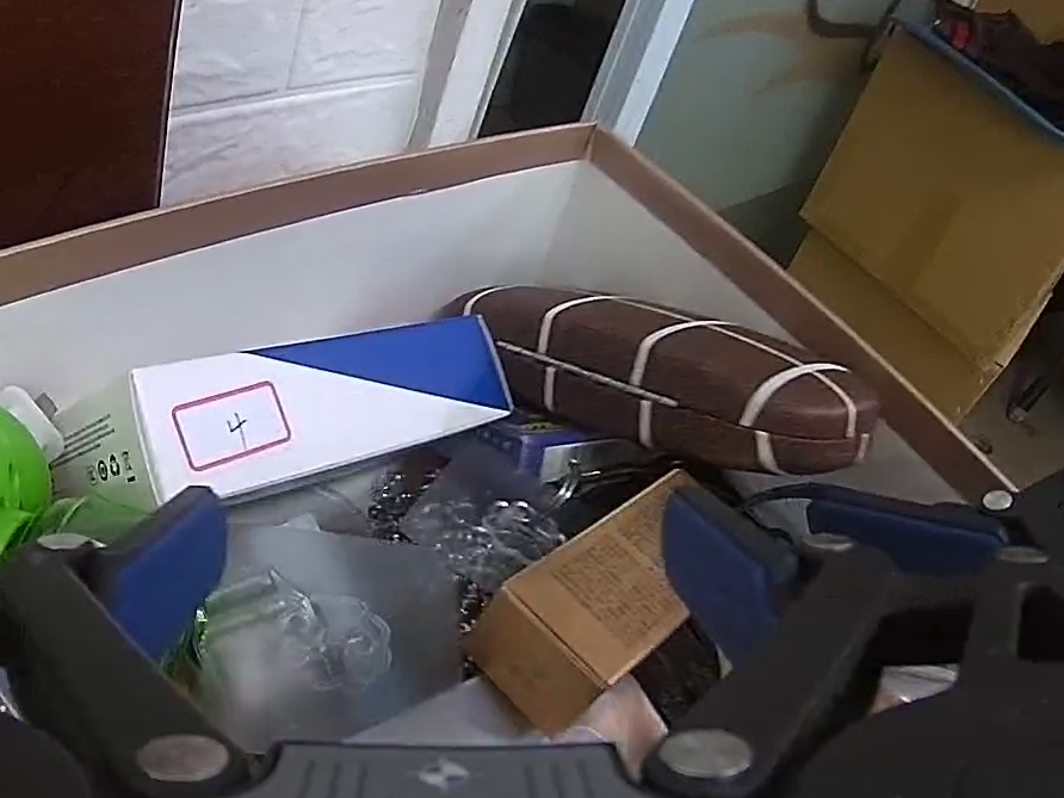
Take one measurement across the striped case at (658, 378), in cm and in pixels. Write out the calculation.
Physical size ~ 4.1 cm
Edges: (641, 446), (677, 309)
Apparent size = sqrt((677 - 641)**2 + (446 - 309)**2) = 142 px
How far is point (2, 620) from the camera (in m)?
0.08
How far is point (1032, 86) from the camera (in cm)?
75.9
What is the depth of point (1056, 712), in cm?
5.3
